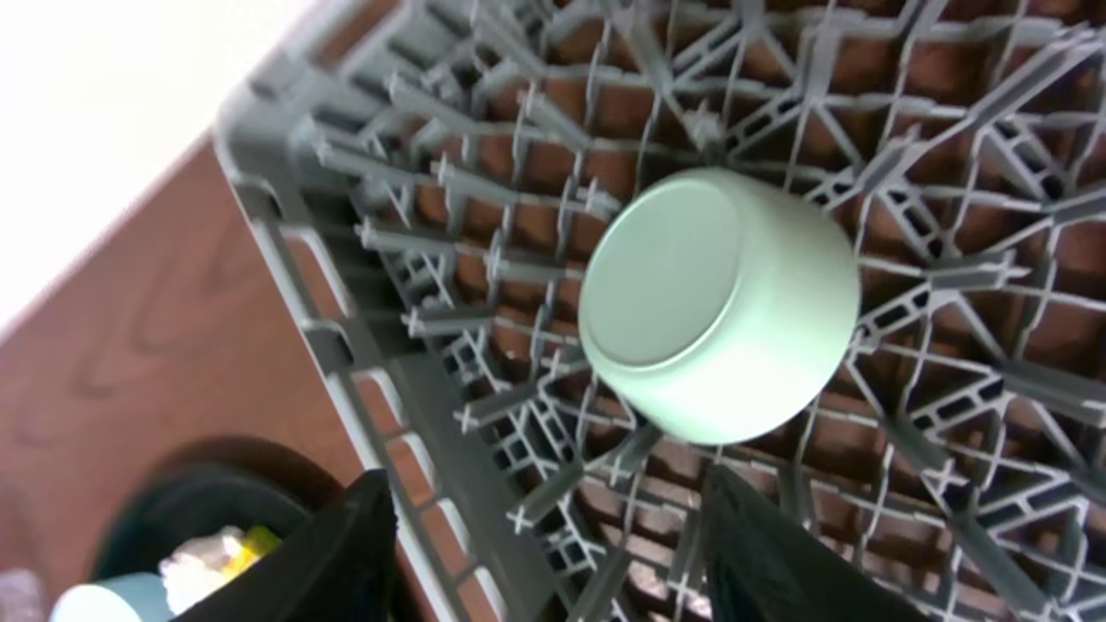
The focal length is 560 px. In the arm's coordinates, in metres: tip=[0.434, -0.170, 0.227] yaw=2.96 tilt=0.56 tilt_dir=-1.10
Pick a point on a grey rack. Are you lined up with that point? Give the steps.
Grey rack: pixel (512, 83)
Going straight down, the gripper lands at: (667, 404)
Error right in the image ≈ -0.110 m
Error up in the image ≈ 0.174 m
Image right, in the arm's axes = (cos(yaw), sin(yaw)) = (cos(2.96), sin(2.96)) = (-0.984, 0.181)
Image up, in the arm's axes = (-sin(yaw), cos(yaw)) = (-0.181, -0.984)
Move = error right * image right + error up * image up = -0.110 * (-0.984, 0.181) + 0.174 * (-0.181, -0.984) = (0.077, -0.191) m
Goal = tip + move = (0.434, -0.170) + (0.077, -0.191) = (0.511, -0.361) m
Distance to move = sqrt(0.077^2 + (-0.191)^2) = 0.206 m
Lined up (within 0.02 m)? 0.206 >= 0.02, so no
